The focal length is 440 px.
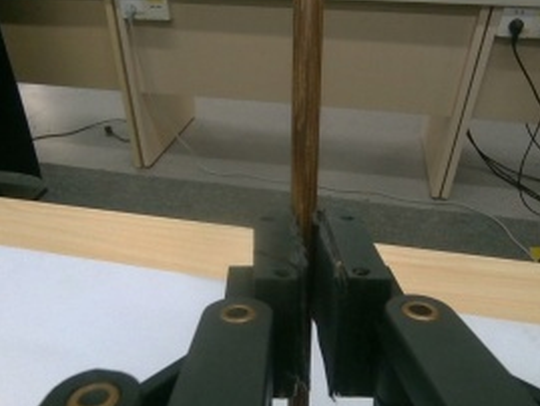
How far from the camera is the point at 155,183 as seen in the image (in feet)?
5.76

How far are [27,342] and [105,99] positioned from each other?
7.997 ft

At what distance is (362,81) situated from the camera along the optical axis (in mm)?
1497

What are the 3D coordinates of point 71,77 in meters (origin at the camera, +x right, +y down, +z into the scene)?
(-0.783, -0.494, 1.713)

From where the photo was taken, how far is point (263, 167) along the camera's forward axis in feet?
6.16

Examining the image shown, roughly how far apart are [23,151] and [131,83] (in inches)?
18.14

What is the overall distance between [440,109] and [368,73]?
284 mm

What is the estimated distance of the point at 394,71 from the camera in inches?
57.38

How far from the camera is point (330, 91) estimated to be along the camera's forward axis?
60.60 inches

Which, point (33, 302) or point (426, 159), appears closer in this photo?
point (33, 302)

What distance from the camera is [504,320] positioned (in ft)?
1.07

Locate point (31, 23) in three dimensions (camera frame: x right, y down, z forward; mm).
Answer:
(-885, -665, 1609)

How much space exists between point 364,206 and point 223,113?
106.8cm

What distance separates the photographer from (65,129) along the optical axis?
86.43 inches

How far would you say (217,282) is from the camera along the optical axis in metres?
0.36

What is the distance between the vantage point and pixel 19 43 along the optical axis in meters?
1.67

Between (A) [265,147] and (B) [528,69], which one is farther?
(A) [265,147]

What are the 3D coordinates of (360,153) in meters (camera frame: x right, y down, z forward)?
(0.411, -0.223, 2.006)

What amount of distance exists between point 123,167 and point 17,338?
162.8cm

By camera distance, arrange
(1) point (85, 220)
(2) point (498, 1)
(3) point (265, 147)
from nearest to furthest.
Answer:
(1) point (85, 220) < (2) point (498, 1) < (3) point (265, 147)

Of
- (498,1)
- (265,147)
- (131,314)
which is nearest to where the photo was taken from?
(131,314)

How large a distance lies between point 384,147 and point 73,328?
6.238 ft

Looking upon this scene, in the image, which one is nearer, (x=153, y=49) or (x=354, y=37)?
(x=354, y=37)
